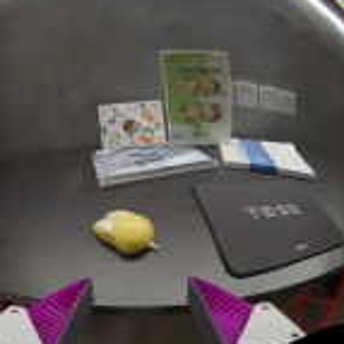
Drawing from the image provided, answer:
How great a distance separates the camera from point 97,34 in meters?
0.57

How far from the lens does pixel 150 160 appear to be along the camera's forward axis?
56.4 cm

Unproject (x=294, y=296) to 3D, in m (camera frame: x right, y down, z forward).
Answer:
(0.847, 0.746, 0.994)

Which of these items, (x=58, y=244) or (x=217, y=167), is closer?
(x=58, y=244)

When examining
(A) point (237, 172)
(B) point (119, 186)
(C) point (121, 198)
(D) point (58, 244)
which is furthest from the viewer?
(A) point (237, 172)

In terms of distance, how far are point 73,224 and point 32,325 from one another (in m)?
0.28

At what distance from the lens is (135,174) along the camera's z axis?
0.47 metres

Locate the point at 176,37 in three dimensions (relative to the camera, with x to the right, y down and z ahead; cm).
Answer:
(3.9, -46.5, 61.4)

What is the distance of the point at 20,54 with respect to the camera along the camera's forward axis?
1.757ft

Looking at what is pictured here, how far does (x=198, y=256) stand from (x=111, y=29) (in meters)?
0.71

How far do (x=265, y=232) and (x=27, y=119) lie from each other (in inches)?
32.53

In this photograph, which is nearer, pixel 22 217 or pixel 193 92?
pixel 22 217

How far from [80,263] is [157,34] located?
2.296 ft

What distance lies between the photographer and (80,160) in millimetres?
599

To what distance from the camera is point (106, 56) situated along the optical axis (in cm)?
61.1

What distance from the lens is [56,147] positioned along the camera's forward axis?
27.81 inches

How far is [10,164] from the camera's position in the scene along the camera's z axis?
0.59m

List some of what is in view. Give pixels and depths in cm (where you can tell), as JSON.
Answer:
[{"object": "dark grey table", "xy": [10, 215], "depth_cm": 32.8}, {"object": "yellow mouse", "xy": [124, 232], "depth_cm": 26.5}, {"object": "blue-and-white booklet", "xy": [268, 157], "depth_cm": 59.1}, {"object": "flat white booklet", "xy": [155, 162]}]
